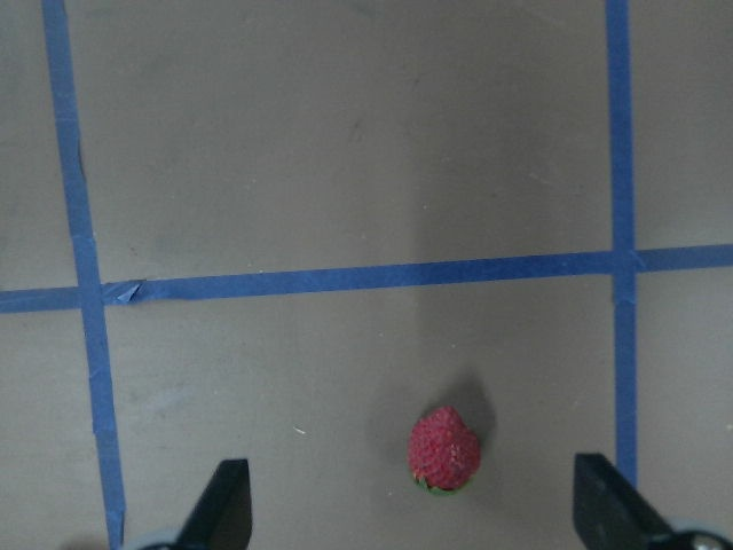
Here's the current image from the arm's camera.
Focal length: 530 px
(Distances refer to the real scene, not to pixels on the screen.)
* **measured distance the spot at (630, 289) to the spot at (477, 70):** 4.6 inches
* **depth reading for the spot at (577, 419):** 9.5 inches
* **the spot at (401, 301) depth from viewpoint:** 9.3 inches
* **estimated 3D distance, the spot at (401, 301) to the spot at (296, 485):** 3.9 inches
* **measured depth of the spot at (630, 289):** 9.3 inches
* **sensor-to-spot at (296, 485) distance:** 9.7 inches
